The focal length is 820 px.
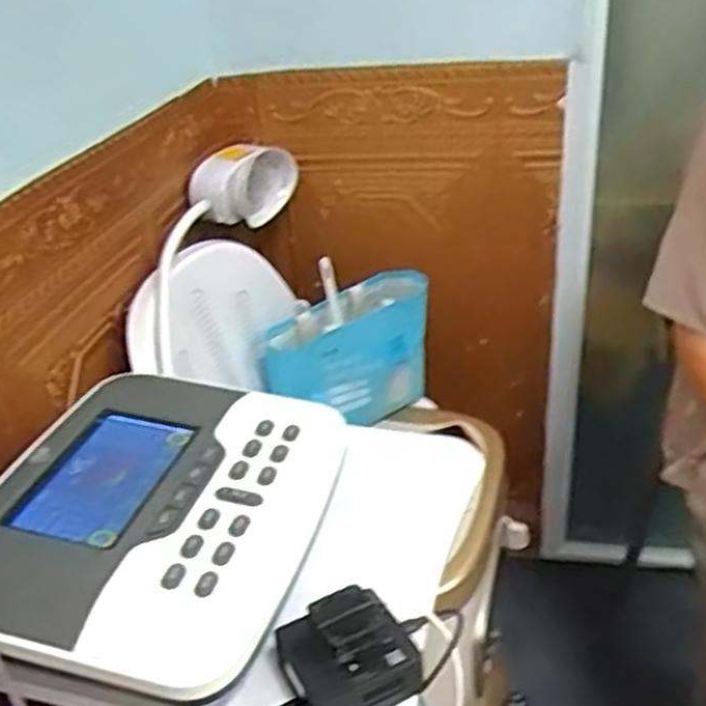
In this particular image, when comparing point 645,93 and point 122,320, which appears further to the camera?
point 645,93

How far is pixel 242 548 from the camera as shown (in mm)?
576

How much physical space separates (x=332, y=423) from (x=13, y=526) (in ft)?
0.902

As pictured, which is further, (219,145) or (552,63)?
(219,145)

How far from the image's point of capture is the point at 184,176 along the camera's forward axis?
121.0cm

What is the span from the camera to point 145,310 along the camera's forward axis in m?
1.010

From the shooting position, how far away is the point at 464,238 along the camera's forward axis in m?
1.331

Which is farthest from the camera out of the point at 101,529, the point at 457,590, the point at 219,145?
the point at 219,145

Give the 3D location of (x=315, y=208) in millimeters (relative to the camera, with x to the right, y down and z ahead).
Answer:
(-62, -239, 1369)

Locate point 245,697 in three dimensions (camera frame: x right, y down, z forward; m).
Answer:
(-0.072, 0.229, 0.542)

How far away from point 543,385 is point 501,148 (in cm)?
42.1

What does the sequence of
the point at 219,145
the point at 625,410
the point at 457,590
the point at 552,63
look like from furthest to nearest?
the point at 625,410 → the point at 219,145 → the point at 552,63 → the point at 457,590

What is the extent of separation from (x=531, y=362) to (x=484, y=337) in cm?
9.2

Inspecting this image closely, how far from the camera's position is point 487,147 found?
1.255 metres

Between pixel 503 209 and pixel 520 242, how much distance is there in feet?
0.203

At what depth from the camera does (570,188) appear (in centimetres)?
126.3

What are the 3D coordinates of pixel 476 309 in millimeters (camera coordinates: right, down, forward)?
(207, -73, 1382)

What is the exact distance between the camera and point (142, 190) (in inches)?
42.97

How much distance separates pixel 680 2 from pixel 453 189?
416 mm

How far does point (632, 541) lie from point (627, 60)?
82.5 cm

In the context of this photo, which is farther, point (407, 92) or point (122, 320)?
point (407, 92)

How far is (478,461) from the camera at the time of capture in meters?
0.735

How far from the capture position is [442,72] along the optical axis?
1212 millimetres
